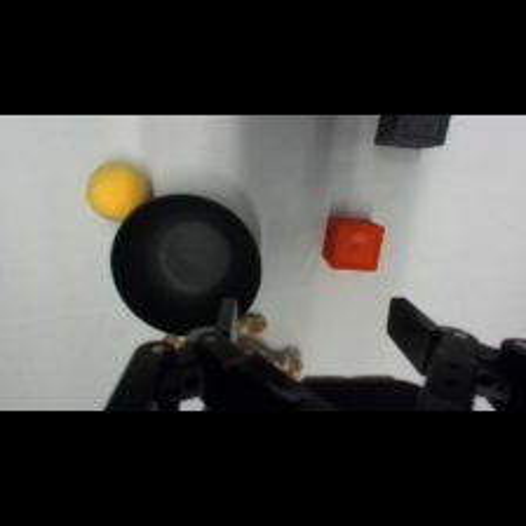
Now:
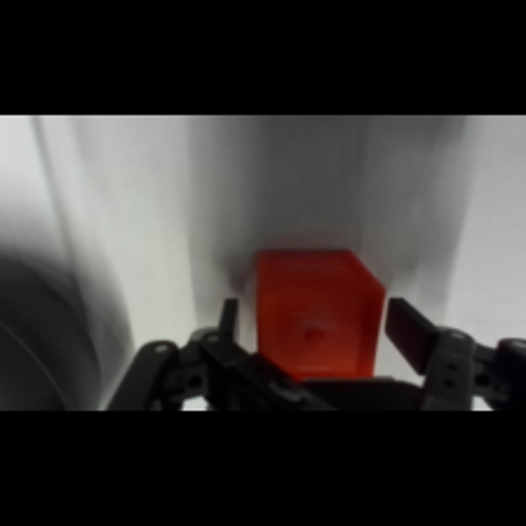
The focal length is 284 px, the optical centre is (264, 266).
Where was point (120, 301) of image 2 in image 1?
[261, 236]
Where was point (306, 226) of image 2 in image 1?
[349, 207]
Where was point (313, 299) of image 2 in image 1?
[356, 229]
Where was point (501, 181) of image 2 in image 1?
[427, 194]
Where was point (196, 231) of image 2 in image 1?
[302, 205]
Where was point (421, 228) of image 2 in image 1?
[395, 211]
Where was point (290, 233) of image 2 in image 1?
[341, 209]
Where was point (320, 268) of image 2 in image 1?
[357, 221]
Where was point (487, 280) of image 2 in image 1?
[422, 236]
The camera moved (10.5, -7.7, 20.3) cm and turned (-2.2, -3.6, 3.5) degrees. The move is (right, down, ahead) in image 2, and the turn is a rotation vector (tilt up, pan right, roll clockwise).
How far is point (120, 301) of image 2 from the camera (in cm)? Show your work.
In image 1: (261, 236)
Lens distortion: small
Without the rotation = (261, 236) rotated by (2.2, 3.6, -3.5) degrees = (277, 225)
Shift in x = 277 - 120 = 157 px
Pixels from centre = 277 - 264 = 13 px
Depth = (focal length × move right - pixels from centre × move ahead) / shift = (284 × 10.5 - 13 × 20.3) / 157 = (2982 - 263.9) / 157 = 2718.1 / 157 = 17.3 cm
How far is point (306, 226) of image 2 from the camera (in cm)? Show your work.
In image 1: (349, 207)
Lens distortion: small
Without the rotation = (349, 207) rotated by (2.2, 3.6, -3.5) degrees = (365, 188)
Shift in x = 365 - 306 = 59 px
Pixels from centre = 365 - 264 = 101 px
Depth = (focal length × move right - pixels from centre × move ahead) / shift = (284 × 10.5 - 101 × 20.3) / 59 = (2982 - 2050.3) / 59 = 931.7 / 59 = 15.8 cm
